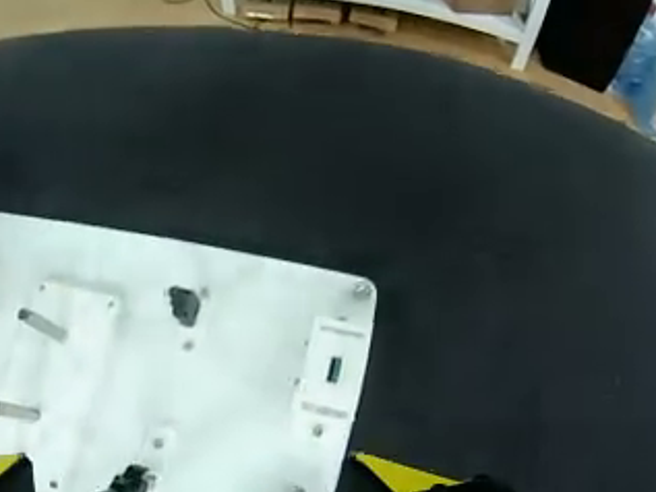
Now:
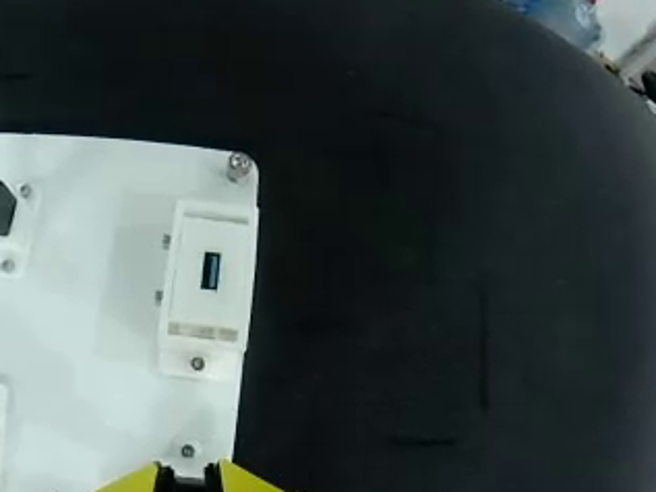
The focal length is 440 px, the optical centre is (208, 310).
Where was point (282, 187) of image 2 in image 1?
[392, 305]
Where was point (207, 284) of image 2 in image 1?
[331, 378]
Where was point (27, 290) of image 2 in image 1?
[200, 366]
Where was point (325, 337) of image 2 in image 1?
[411, 422]
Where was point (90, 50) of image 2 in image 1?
[251, 177]
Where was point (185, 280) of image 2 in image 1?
[316, 373]
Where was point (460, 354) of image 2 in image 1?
[515, 443]
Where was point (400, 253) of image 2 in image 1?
[477, 360]
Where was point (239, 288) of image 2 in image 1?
[352, 383]
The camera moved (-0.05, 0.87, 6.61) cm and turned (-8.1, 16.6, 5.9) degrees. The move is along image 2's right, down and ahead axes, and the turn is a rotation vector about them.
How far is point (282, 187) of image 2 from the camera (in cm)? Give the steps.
In image 1: (392, 305)
Lens distortion: too large to triangulate
Depth by eye ≈ 17.8 cm
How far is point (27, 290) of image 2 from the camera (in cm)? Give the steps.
In image 1: (200, 366)
Lens distortion: too large to triangulate
Depth by eye ≈ 15.4 cm
